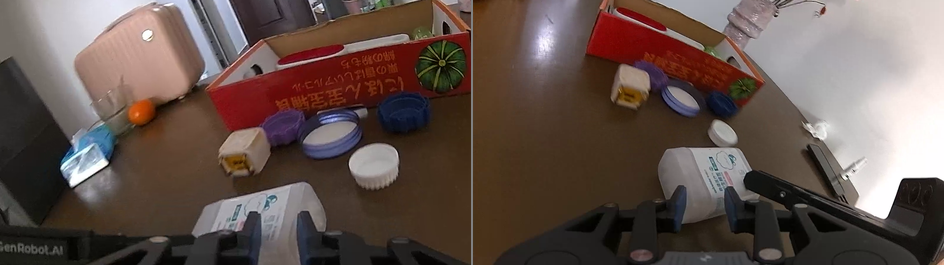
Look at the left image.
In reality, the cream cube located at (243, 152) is 5.7 cm wide.
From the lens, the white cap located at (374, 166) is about 23.5 cm away.
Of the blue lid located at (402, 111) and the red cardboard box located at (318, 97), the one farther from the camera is the red cardboard box.
